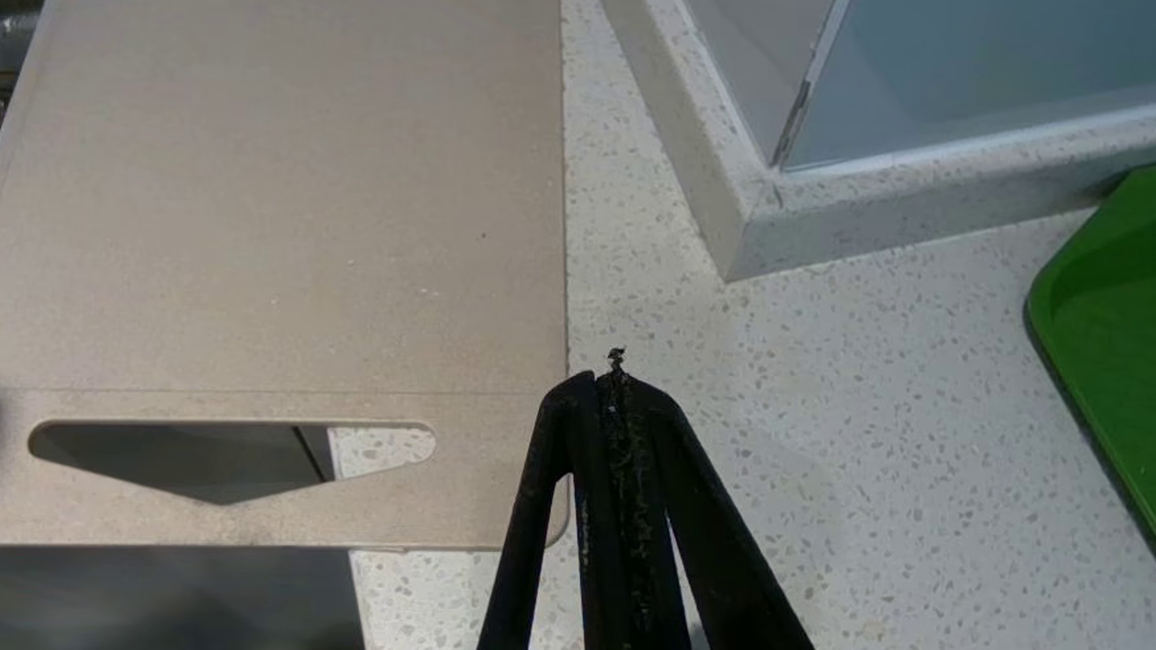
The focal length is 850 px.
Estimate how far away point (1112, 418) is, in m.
0.318
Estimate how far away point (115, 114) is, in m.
0.376
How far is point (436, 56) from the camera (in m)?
0.383
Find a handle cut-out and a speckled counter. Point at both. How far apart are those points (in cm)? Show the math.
Handle cut-out: pixel (231, 452), depth ~ 32.2 cm
Speckled counter: pixel (866, 510), depth ~ 29.6 cm
Gap across the image ~ 23.1 cm
Depth gap = 32.2 - 29.6 = 2.6 cm
Total distance = sqrt(gap across the image**2 + depth gap**2) = sqrt(23.1**2 + 2.6**2) = 23.2 cm
